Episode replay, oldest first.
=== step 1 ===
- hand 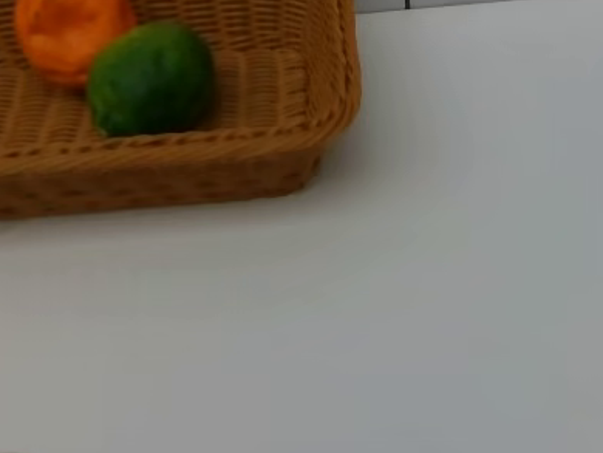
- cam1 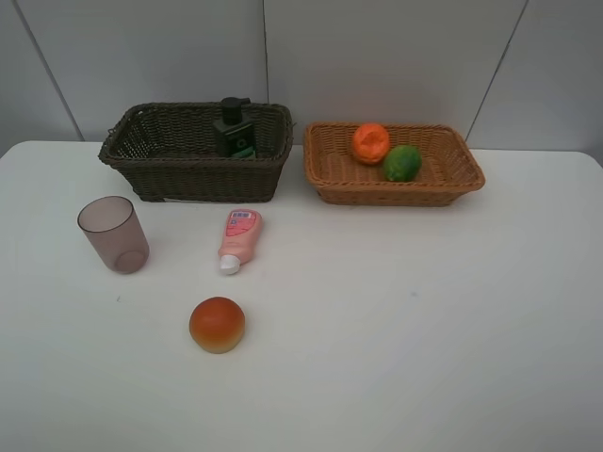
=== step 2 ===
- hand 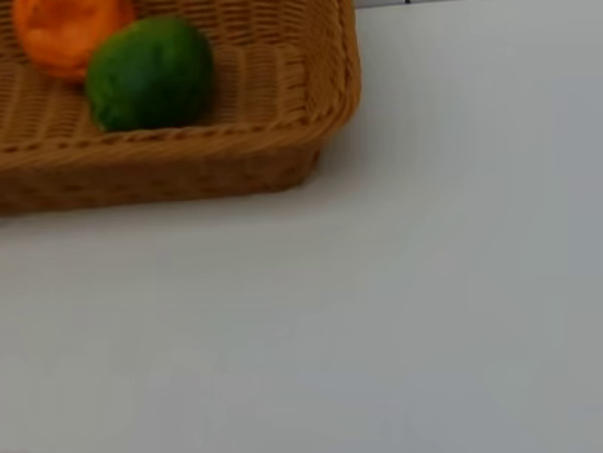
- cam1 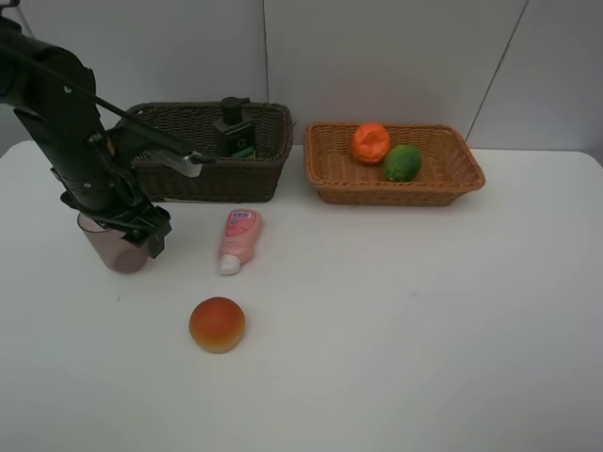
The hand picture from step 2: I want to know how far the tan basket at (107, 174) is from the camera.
The tan basket at (107, 174) sits about 514 millimetres away.
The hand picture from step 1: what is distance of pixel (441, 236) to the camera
Close to 518 millimetres.
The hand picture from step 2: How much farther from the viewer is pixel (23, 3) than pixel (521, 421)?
154 millimetres more distance.
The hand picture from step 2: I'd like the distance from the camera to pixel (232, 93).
609 millimetres from the camera.
